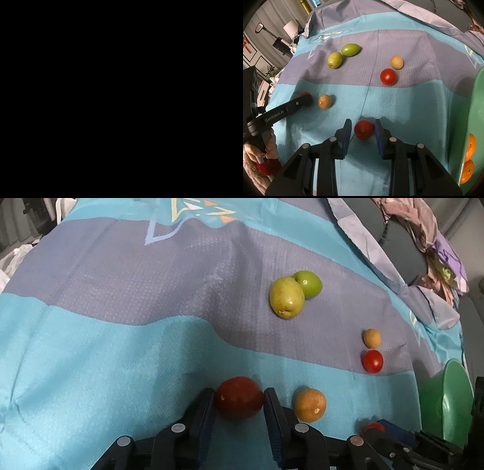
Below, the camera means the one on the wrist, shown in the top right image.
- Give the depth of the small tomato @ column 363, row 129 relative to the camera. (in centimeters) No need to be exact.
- ~11 centimeters
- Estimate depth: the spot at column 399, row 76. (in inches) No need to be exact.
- ~6 inches
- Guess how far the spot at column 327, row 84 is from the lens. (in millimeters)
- ~195 millimeters
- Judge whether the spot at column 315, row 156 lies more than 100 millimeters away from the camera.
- No
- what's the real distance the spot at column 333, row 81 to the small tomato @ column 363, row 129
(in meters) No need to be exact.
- ~0.13 meters
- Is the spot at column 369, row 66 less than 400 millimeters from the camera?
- Yes
